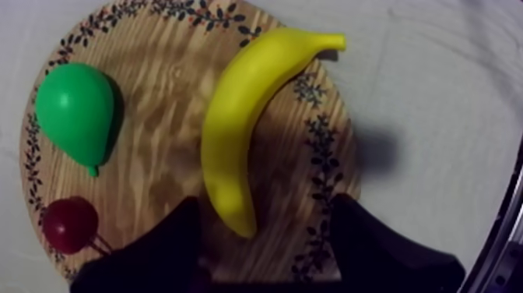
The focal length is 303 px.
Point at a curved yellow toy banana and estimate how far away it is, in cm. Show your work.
Pixel: (240, 117)
Opposite edges: (213, 206), (299, 30)
Apparent span = sqrt((299 - 213)^2 + (206 - 30)^2) = 196 px
Real span: about 13.6 cm
Depth = focal length * real span / apparent span = 303 * 13.6 / 196 = 21.0 cm
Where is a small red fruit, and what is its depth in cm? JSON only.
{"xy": [69, 223], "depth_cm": 21.3}
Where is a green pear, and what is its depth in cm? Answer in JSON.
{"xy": [73, 109], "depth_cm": 18.7}
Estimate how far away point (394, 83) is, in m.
0.216
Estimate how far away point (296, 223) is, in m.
0.229
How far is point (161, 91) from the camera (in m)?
0.240
